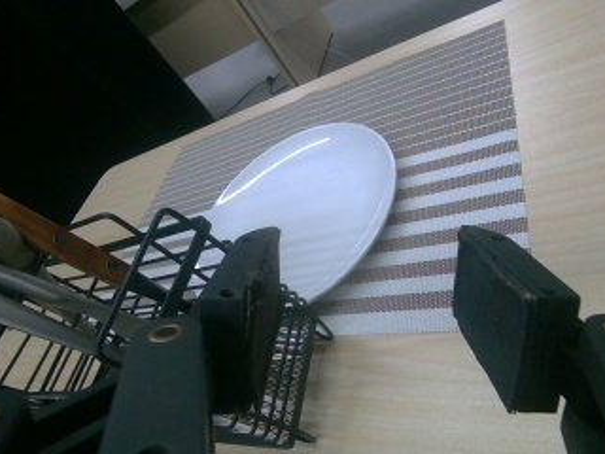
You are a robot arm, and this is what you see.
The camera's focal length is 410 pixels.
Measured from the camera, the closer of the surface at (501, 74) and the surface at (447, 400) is the surface at (447, 400).
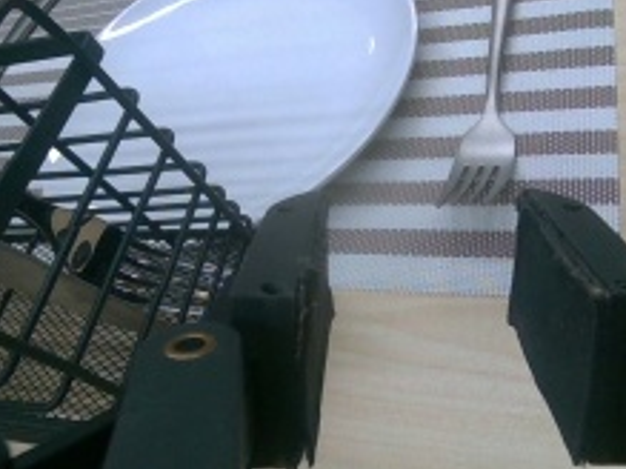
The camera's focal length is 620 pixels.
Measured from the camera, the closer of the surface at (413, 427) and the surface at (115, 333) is the surface at (413, 427).
